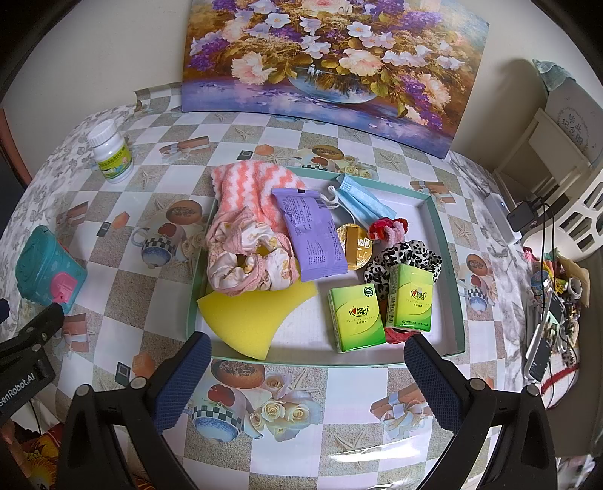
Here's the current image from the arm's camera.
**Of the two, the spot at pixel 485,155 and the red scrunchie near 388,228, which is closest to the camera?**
red scrunchie near 388,228

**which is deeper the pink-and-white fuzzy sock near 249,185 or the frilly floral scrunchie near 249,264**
pink-and-white fuzzy sock

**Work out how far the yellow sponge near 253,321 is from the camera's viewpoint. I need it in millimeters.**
179

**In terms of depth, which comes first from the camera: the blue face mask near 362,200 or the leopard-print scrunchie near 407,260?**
leopard-print scrunchie

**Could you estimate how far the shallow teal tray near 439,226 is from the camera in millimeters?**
284

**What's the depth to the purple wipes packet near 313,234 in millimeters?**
226

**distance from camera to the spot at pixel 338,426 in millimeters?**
173

